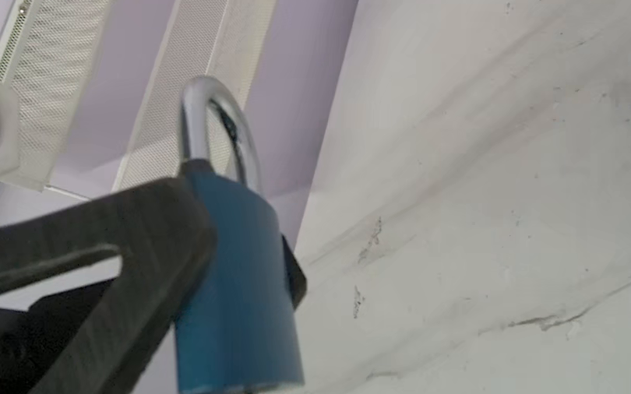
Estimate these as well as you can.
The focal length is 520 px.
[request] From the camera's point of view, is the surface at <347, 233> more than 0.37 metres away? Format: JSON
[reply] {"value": true}
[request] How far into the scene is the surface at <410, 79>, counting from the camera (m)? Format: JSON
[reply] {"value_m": 0.527}
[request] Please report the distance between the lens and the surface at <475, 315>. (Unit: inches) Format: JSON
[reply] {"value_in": 14.6}
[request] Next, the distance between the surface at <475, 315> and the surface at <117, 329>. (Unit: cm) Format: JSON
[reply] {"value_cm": 32.3}
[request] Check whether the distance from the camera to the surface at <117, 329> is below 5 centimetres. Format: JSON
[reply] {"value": false}
